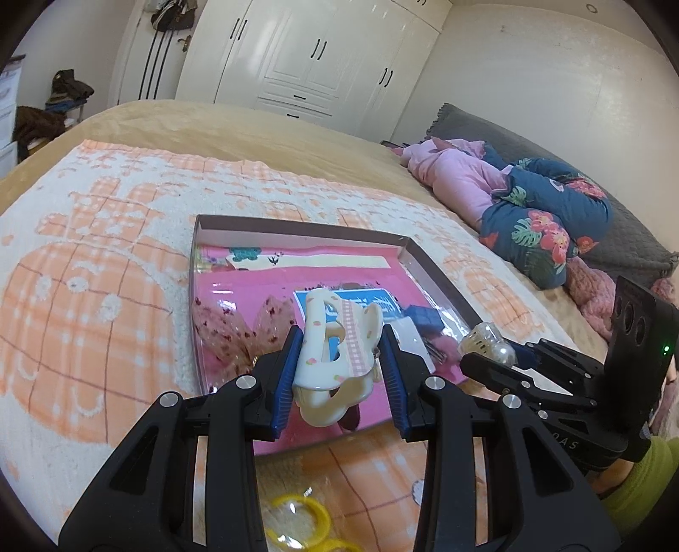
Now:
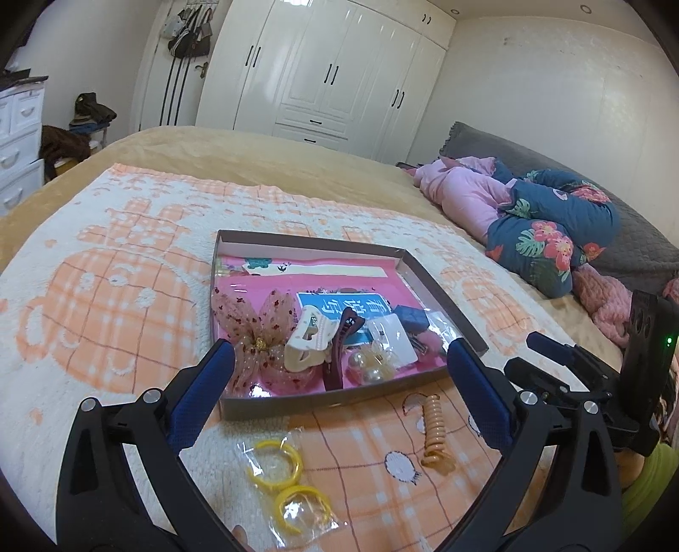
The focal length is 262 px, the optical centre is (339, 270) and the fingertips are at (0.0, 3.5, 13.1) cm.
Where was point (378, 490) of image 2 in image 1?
[408, 523]
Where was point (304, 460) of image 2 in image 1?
[329, 509]
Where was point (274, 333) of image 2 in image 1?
[272, 347]
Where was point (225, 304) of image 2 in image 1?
[209, 319]
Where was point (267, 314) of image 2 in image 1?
[262, 327]
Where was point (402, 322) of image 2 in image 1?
[417, 325]
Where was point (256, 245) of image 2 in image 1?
[242, 232]
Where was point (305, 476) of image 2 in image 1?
[332, 527]
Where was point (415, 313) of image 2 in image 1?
[429, 314]
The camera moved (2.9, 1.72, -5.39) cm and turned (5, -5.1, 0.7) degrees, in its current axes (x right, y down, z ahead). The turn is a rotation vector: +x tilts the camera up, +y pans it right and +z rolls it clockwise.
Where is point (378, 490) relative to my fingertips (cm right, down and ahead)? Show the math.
In image 1: (408, 523)
Lens distortion: too large to triangulate
Estimated depth ~ 14.3 cm
Right of the camera ~ 2.9 cm
Down from the camera ~ 16.4 cm
From the fingertips = (right, down, depth) - fingertips = (2.9, 16.4, 14.3) - (0.0, 3.5, 13.1) = (2.9, 12.9, 1.2) cm
Would the fingertips close on that exact spot? no
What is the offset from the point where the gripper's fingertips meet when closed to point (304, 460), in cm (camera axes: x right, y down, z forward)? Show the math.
In image 1: (329, 509)
Lens distortion: too large to triangulate
Estimated depth ~ 15.3 cm
Right of the camera ~ -2.6 cm
Down from the camera ~ 13.8 cm
From the fingertips = (right, down, depth) - fingertips = (-2.6, 13.8, 15.3) - (0.0, 3.5, 13.1) = (-2.6, 10.3, 2.2) cm
Would the fingertips close on that exact spot? no
